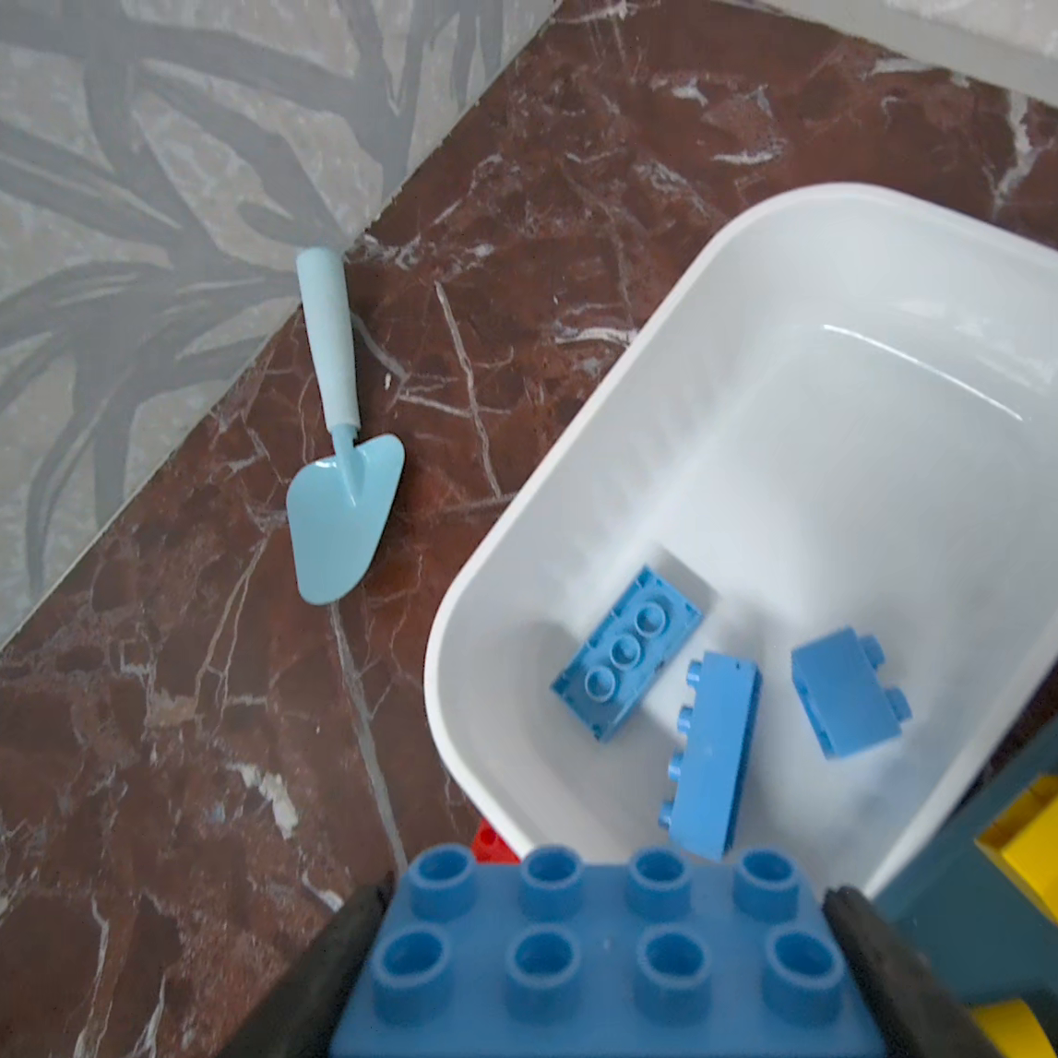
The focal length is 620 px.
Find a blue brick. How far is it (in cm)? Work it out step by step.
Position in the image: (610, 1007)
Edges: (360, 975), (850, 975)
Apparent span = 850 - 360 = 490 px
True span ~ 5.2 cm
Depth = focal length * true span / apparent span = 620 * 5.2 / 490 = 6.6 cm
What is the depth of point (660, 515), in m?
0.281
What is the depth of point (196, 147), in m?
0.378
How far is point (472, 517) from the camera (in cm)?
31.4
